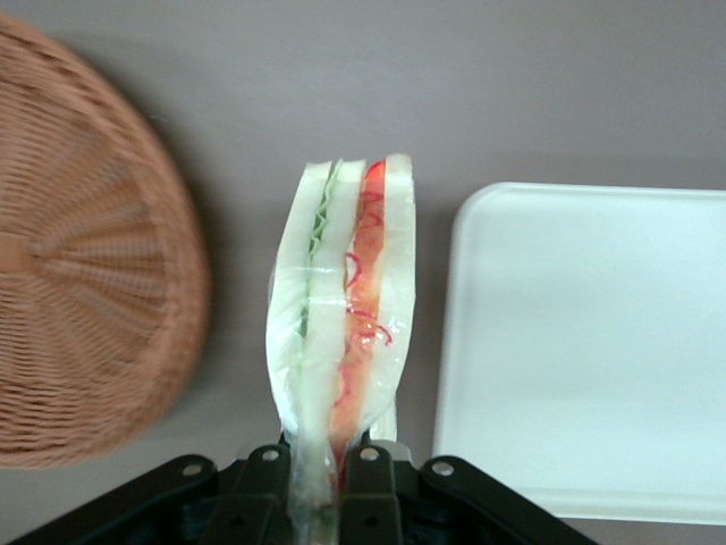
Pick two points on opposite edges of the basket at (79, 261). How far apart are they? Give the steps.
Actual size ≈ 23.5 cm
Edges: (105, 81), (105, 451)
Size in the image = 451 - 81 = 370 px
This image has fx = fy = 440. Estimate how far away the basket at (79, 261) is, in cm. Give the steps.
Distance = focal length · actual size / size in the image = 440 · 23.5 / 370 = 27.9 cm
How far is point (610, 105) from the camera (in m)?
0.28
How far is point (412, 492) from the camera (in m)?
0.11
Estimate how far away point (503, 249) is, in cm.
30.7
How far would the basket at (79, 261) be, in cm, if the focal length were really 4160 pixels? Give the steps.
Distance = focal length · actual size / size in the image = 4160 · 23.5 / 370 = 264.2 cm
